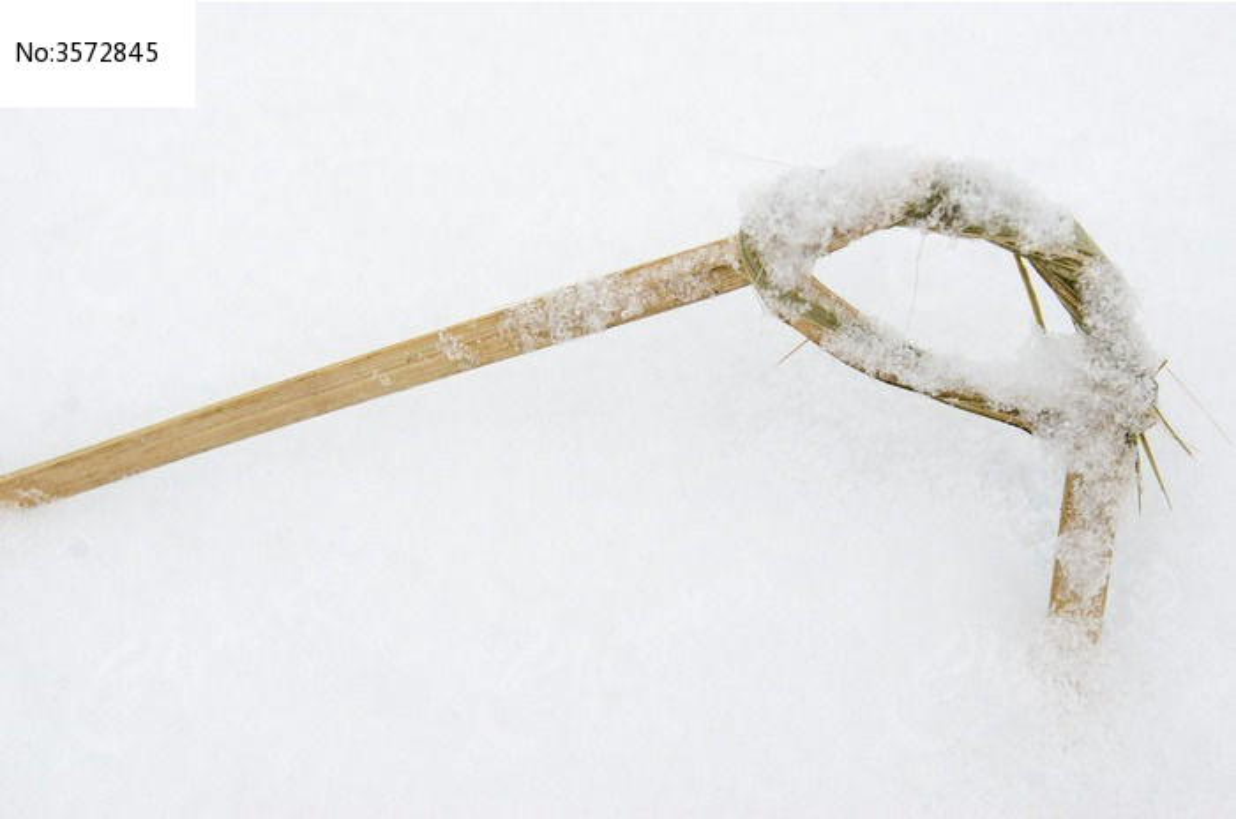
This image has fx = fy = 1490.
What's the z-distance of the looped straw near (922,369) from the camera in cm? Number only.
30.5
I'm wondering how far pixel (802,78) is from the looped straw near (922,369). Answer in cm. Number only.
9.5
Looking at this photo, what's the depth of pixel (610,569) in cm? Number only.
34.2
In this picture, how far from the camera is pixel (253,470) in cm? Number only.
35.5
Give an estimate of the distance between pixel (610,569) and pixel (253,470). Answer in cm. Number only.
8.9
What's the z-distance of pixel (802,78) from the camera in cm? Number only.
36.4
